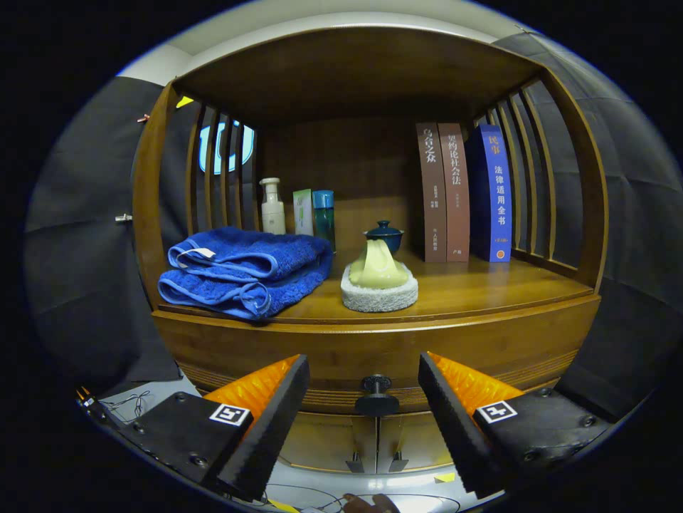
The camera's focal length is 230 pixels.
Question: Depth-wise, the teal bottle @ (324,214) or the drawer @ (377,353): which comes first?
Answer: The nearer one is the drawer.

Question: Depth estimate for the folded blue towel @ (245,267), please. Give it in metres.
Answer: 0.217 metres or so.

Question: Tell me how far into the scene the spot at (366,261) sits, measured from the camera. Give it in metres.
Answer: The spot at (366,261) sits about 0.212 metres away.

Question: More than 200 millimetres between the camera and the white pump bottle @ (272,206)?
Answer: yes

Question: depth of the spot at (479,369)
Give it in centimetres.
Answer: Looks like 15.8 centimetres.

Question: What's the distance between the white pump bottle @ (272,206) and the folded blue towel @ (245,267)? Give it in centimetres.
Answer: It comes to 23.7 centimetres.

